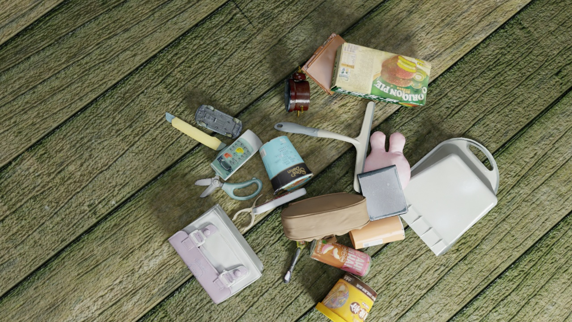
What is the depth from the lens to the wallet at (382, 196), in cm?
99.1
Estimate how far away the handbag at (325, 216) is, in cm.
97.6
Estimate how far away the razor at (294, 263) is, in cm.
102.5
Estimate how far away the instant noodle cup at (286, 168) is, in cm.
100.4
